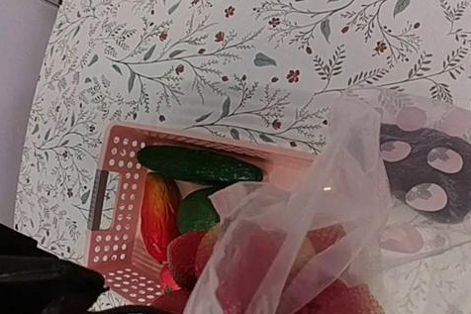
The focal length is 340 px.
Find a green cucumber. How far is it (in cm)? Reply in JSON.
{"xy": [179, 162], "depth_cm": 39.7}
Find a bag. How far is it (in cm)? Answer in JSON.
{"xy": [414, 207], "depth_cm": 27.3}
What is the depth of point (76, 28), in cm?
62.8
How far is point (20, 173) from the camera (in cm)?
68.5
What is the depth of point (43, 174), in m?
0.63
